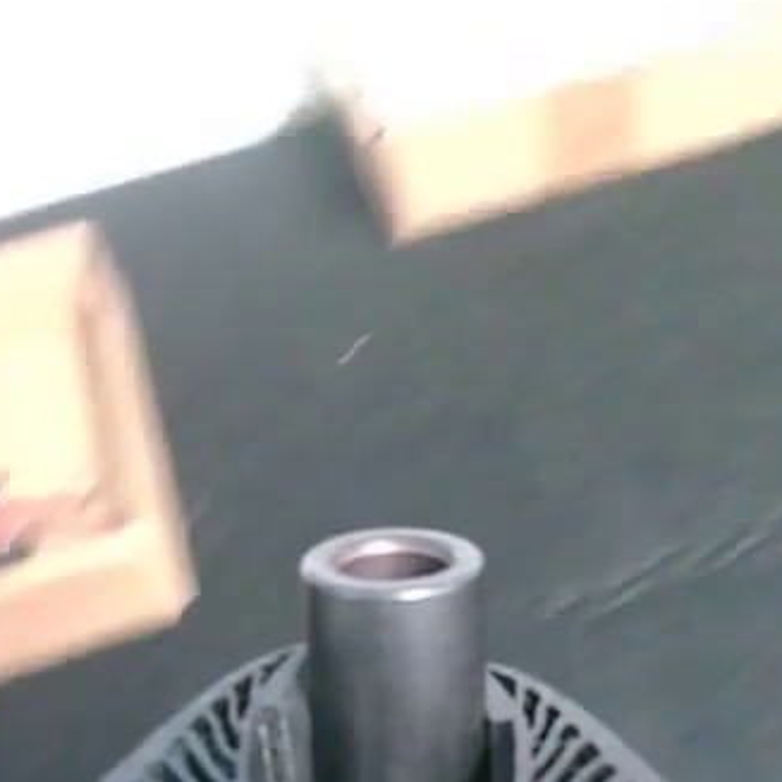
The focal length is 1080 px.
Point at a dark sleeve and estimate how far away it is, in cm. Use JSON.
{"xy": [391, 744], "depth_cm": 11.2}
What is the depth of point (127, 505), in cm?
36.7
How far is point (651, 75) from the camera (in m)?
0.408
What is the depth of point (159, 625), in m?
0.340
